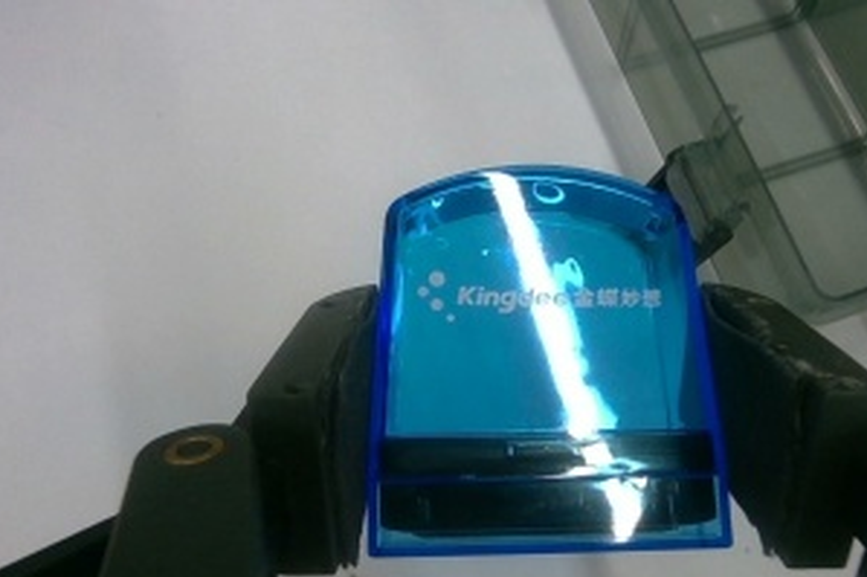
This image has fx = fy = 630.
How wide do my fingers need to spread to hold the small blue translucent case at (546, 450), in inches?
1.8 inches.
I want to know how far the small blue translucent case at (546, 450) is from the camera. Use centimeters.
8.0 centimeters.
